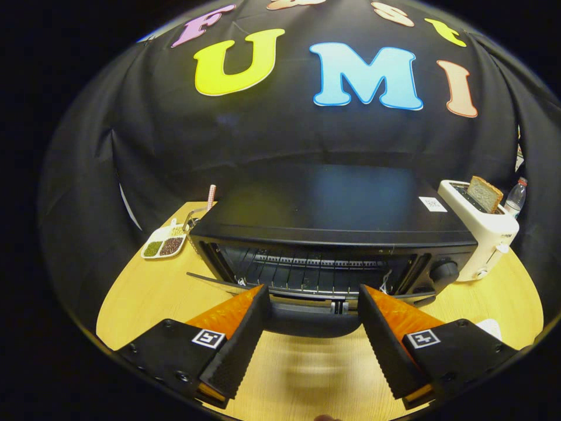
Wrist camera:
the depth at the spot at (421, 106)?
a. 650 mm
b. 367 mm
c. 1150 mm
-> b
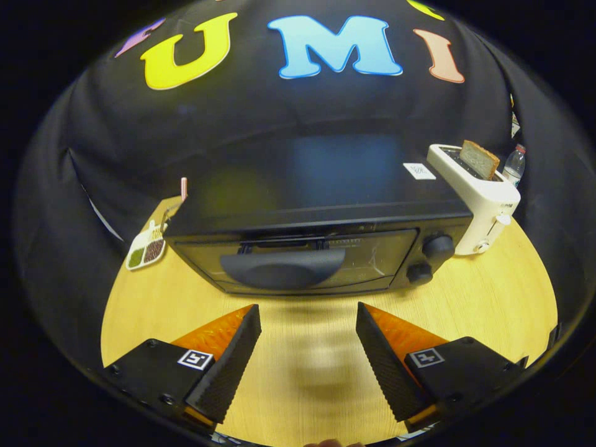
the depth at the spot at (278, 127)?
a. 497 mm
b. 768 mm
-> a
